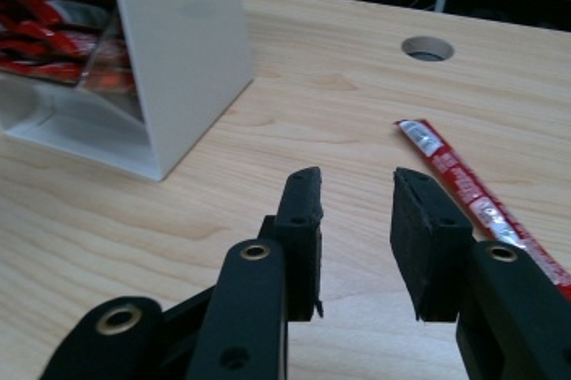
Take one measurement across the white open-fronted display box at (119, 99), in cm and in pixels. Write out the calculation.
Physical size ≈ 16.3 cm
Edges: (52, 146), (243, 14)
Apparent size = √((243 - 52)² + (146 - 14)²) = 232 px
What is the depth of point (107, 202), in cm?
20.9
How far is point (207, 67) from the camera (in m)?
0.233
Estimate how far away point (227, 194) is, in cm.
21.3
